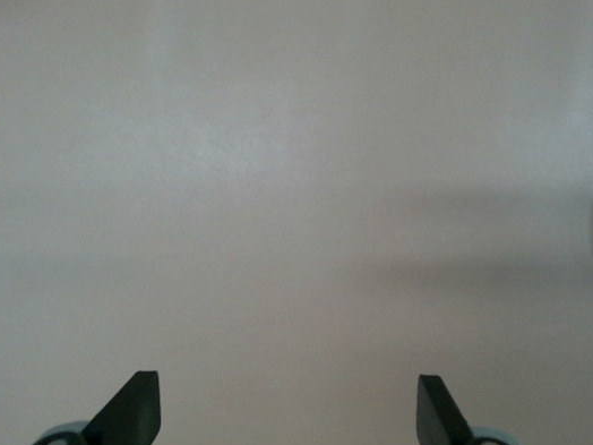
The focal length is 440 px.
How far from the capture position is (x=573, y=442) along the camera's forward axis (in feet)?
1.789

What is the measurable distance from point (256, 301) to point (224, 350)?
0.268 ft

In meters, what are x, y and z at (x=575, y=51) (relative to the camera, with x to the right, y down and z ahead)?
(0.327, -0.201, 0.498)

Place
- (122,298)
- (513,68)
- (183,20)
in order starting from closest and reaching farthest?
(513,68) → (183,20) → (122,298)

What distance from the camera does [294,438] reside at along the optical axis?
23.31 inches

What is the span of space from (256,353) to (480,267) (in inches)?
12.25

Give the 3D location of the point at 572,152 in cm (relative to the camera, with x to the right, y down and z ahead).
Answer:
(33.1, -8.5, 51.0)

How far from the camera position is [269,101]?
0.548 metres

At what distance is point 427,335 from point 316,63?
1.209ft

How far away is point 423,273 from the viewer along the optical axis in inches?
21.49

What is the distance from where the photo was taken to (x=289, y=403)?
587 millimetres

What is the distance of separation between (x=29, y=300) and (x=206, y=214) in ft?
0.924

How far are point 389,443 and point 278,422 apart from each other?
15.2 centimetres

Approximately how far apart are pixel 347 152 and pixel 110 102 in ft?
1.019

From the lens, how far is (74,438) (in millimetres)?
111

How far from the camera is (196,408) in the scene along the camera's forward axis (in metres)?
0.604

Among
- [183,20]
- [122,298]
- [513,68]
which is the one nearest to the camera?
[513,68]

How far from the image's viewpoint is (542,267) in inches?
20.77

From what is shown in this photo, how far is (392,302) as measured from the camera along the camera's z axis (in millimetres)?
555

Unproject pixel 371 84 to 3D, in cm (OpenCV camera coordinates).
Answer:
(9.2, -16.8, 53.1)

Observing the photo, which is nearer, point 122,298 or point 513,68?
point 513,68

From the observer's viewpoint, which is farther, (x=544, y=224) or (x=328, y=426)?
(x=328, y=426)

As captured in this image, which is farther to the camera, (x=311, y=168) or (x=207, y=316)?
(x=207, y=316)
